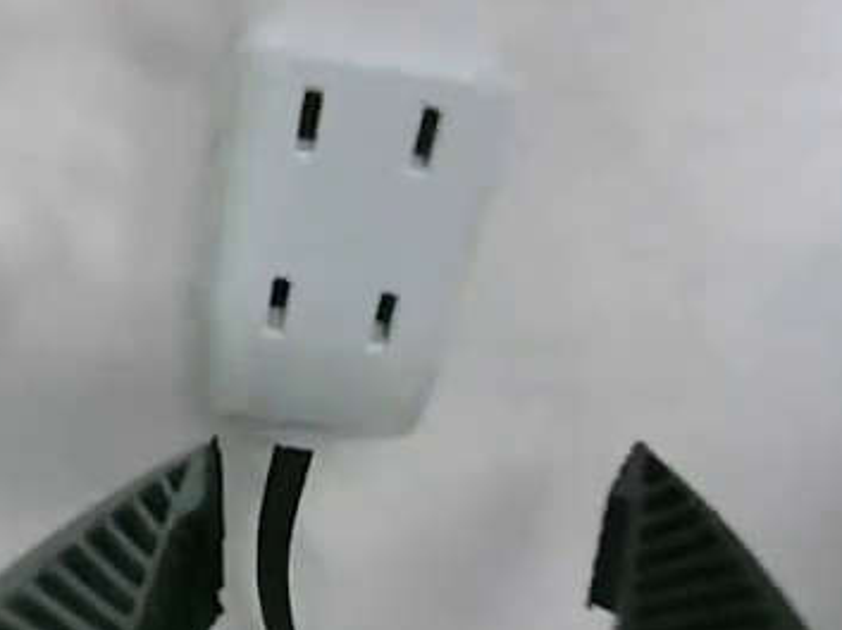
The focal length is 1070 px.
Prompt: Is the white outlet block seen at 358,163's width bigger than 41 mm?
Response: no

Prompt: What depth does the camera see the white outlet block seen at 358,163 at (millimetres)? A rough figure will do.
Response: approximately 126 mm

